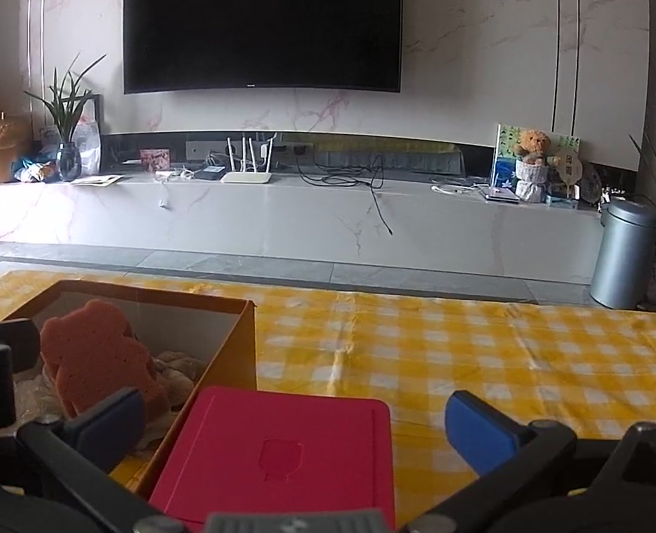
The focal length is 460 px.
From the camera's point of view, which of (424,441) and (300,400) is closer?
(300,400)

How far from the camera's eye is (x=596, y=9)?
5.129 feet

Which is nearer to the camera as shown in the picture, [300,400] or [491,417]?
[491,417]

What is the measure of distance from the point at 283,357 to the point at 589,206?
1729mm

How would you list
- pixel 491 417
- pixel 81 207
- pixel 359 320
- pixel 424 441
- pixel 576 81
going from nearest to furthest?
pixel 491 417, pixel 424 441, pixel 359 320, pixel 576 81, pixel 81 207

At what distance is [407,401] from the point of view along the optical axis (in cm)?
44.9

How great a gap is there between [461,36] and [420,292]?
1062mm

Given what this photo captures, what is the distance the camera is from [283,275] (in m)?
1.733

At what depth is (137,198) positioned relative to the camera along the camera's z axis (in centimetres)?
185.3

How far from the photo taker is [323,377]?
48.1 cm

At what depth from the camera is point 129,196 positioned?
1.854m

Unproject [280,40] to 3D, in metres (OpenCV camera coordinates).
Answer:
(-0.179, -0.902, 1.698)

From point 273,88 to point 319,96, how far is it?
199 mm

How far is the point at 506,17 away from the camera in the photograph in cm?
164.5

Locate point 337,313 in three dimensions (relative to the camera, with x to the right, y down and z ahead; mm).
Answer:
(13, 62, 617)

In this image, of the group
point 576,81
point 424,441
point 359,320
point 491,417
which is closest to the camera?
point 491,417

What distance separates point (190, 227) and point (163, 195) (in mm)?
177

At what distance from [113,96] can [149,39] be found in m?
0.370

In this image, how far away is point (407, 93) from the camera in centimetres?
182.6

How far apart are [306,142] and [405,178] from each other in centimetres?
44.9

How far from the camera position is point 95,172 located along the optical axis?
2.011 metres

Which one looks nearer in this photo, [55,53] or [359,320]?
[359,320]

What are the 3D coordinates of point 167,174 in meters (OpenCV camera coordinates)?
(-0.686, -0.401, 1.910)
